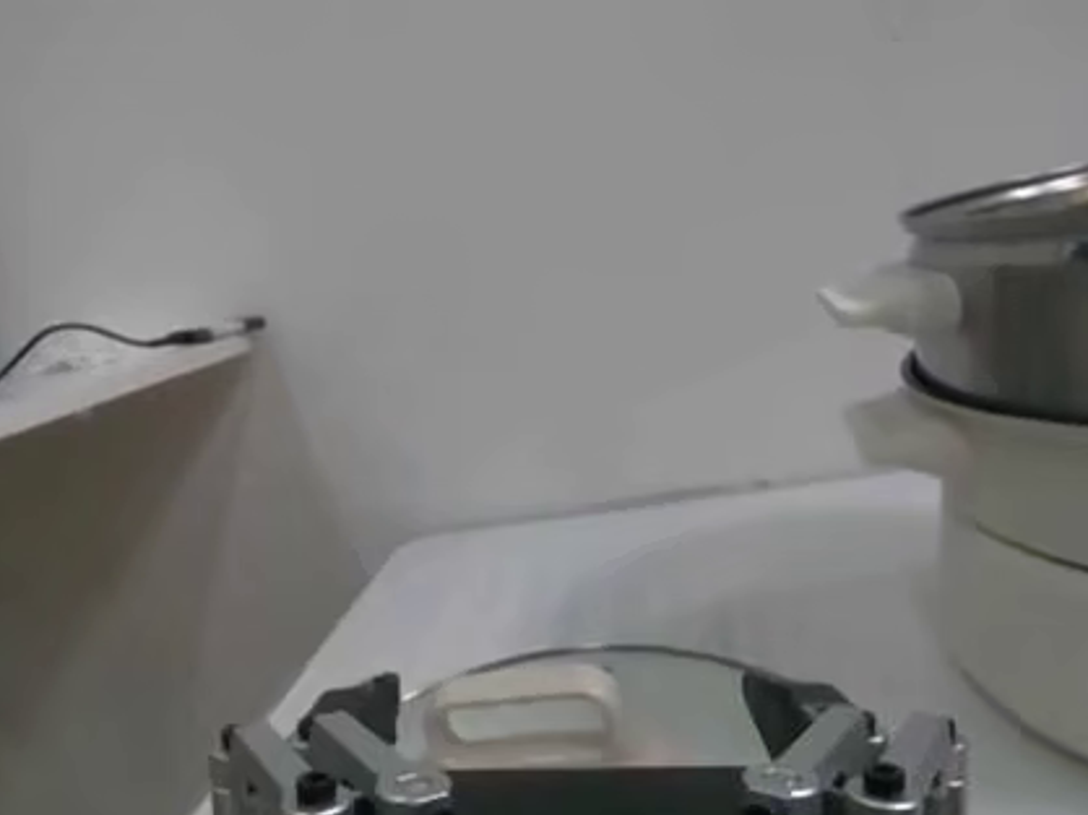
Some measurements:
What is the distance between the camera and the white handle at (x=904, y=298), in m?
0.339 m
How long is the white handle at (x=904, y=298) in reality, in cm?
5.7 cm
